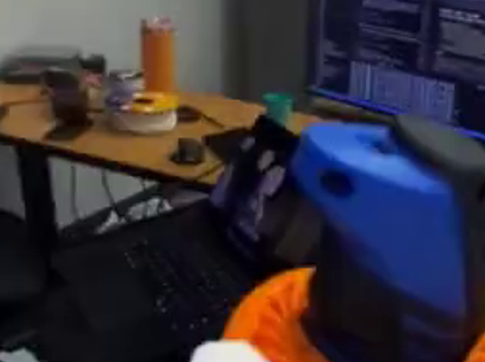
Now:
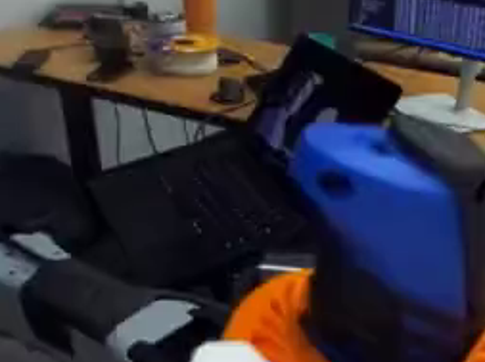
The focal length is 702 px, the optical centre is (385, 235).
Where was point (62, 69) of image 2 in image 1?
[18, 127]
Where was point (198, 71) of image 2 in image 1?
[157, 129]
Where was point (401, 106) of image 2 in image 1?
hidden
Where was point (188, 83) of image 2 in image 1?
[147, 141]
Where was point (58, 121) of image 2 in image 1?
[12, 170]
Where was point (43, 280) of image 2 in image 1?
out of view
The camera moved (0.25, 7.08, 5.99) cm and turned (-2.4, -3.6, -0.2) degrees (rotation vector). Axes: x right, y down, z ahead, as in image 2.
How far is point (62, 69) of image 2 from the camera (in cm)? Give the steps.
Match in image 1: (18, 127)
Lens distortion: small
Without the rotation = (18, 127) rotated by (2.4, 3.6, 0.2) degrees = (70, 99)
Shift in y = 99 - 69 = 30 px
Pixels from centre = 99 - 235 = -136 px
Depth = (focal length * move down - pixels from centre * move ahead) / shift = (702 * 7.08 - (-136) * 5.99) / 30 = (4970.16 - (-814.64)) / 30 = 5784.8 / 30 = 192.8 cm
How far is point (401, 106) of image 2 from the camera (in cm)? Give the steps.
Match in image 1: hidden, so can't triangulate
Estimated depth: about 178.2 cm
